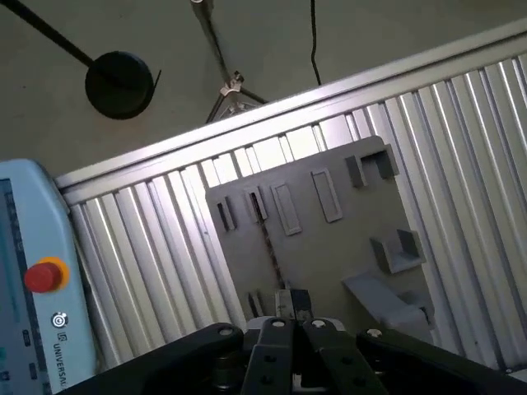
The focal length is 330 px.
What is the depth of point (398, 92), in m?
0.365
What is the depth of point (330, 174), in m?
0.358
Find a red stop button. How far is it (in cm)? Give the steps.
Position in the image: (43, 277)
Edge pixels: (43, 262), (43, 292)
Size in pixels = 292 − 262 = 30 px
True size ≈ 2.9 cm
Distance = focal length × true size ÷ size in pixels = 330 × 2.9 ÷ 30 = 31.9 cm
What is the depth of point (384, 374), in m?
0.108
